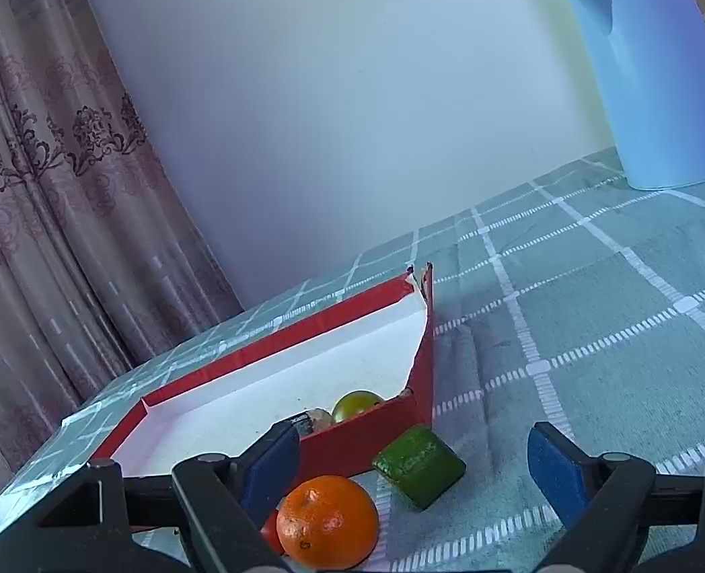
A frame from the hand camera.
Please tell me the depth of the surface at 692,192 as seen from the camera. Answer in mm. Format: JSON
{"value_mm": 360}
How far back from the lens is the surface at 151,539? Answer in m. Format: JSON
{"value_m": 0.256}
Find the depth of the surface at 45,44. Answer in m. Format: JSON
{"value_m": 1.193}
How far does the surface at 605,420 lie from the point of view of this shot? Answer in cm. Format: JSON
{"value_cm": 19.0}
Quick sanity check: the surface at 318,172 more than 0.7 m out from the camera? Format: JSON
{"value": true}
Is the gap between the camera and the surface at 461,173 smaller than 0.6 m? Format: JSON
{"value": false}
